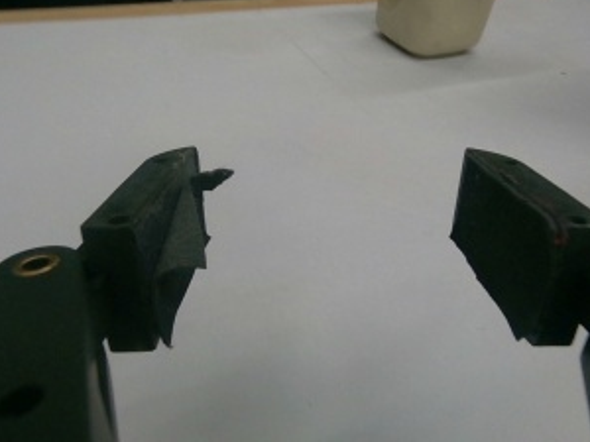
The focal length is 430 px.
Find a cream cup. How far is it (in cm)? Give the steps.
Position in the image: (437, 8)
Opposite edges: (376, 14), (488, 14)
Size in pixels = 488 - 376 = 112 px
Real size ≈ 9.7 cm
Distance = focal length * real size / size in pixels = 430 * 9.7 / 112 = 37.2 cm
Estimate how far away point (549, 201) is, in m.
0.082
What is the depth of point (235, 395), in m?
0.147
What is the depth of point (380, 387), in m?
0.154
